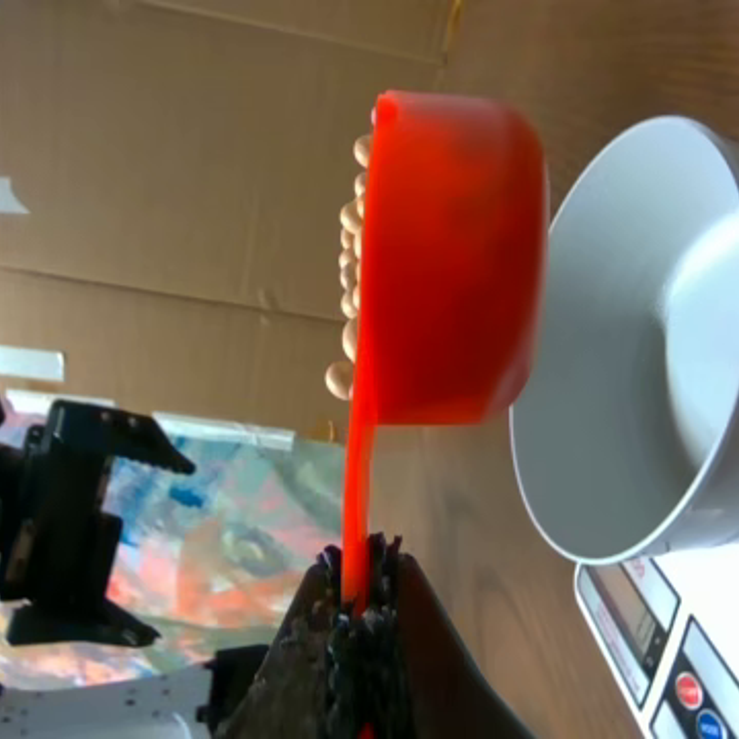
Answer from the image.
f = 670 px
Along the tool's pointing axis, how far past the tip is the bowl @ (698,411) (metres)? 0.11 m
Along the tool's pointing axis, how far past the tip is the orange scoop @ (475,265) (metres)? 0.02 m
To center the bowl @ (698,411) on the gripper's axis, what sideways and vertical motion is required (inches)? 4 in right / 1 in down
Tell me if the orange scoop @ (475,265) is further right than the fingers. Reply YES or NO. YES
